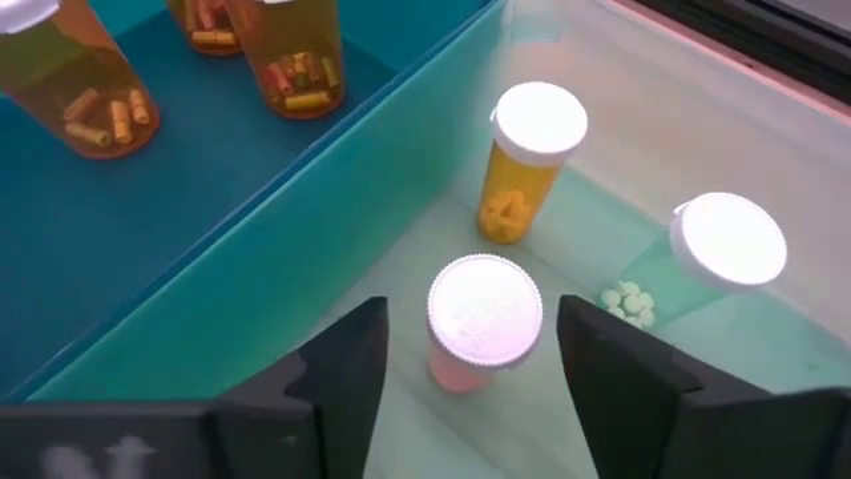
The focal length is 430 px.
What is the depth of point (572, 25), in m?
0.150
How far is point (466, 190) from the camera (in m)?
0.189
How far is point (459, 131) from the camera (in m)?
0.170
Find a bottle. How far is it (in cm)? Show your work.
Position in the image: (483, 319)
Edges: (428, 323), (541, 323)
Size in the image = 541 - 428 = 113 px
Actual size ~ 2.6 cm
Depth = focal length * actual size / size in the image = 430 * 2.6 / 113 = 9.9 cm
